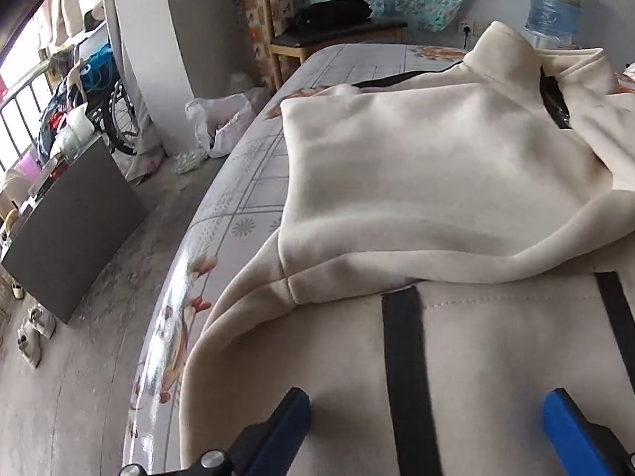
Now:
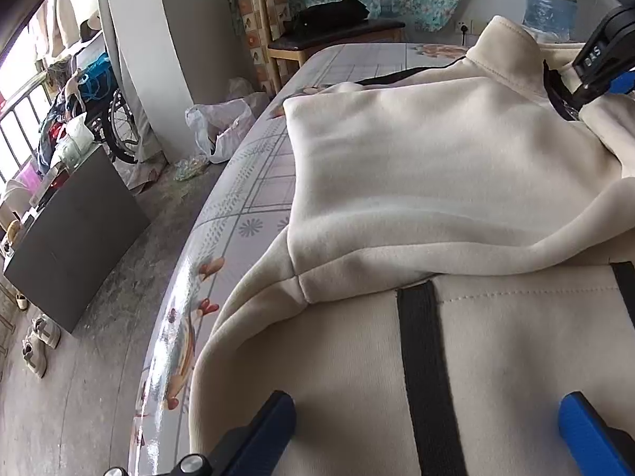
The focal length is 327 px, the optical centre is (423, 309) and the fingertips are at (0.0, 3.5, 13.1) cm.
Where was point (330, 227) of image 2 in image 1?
[320, 231]
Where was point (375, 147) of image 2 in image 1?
[367, 151]
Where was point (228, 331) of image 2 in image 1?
[218, 329]
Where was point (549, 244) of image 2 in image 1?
[533, 254]
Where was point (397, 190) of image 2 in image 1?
[387, 195]
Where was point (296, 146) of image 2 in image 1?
[291, 148]
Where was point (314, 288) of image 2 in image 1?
[302, 289]
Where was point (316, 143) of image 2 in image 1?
[310, 146]
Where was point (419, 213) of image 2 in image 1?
[407, 219]
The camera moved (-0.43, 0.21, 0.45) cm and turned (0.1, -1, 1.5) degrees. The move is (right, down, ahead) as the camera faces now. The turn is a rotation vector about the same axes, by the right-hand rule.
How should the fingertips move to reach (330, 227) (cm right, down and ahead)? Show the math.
In image 1: (320, 231)
Lens distortion: small
Without the rotation = (320, 231) rotated by (-0.1, 1, -1.5) degrees = (324, 235)
Disparity in y = 235 - 227 = 8 px, too small to triangulate
Estimated depth ~ 12.9 cm
Right of the camera ~ -3.9 cm
Down from the camera ~ -3.4 cm
From the fingertips = (right, down, depth) - fingertips = (-3.9, -3.4, 12.9) - (0.0, 3.5, 13.1) = (-3.9, -6.9, -0.2) cm
Between the fingers? no
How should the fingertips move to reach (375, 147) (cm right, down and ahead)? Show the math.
In image 1: (367, 151)
Lens distortion: too large to triangulate
Estimated depth ~ 17.2 cm
Right of the camera ~ -2.8 cm
Down from the camera ~ -9.4 cm
From the fingertips = (right, down, depth) - fingertips = (-2.8, -9.4, 17.2) - (0.0, 3.5, 13.1) = (-2.8, -12.9, 4.1) cm
Between the fingers? no
